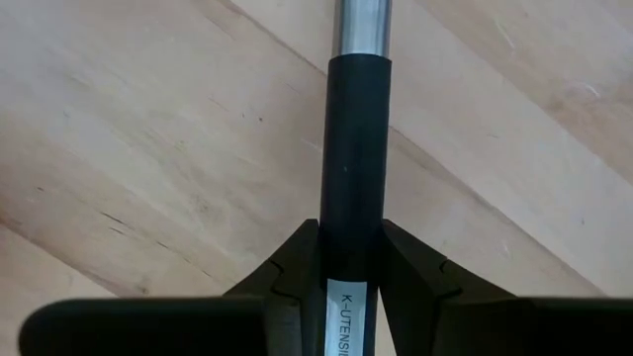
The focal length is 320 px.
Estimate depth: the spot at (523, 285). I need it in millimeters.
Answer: 156 mm
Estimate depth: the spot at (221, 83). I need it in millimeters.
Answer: 138 mm
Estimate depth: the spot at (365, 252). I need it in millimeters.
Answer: 97 mm
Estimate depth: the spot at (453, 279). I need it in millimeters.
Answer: 64 mm
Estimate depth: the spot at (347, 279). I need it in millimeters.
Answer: 96 mm
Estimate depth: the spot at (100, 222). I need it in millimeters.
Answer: 145 mm
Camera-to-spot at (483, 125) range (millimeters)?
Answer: 144 mm
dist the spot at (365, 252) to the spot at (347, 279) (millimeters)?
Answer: 10 mm
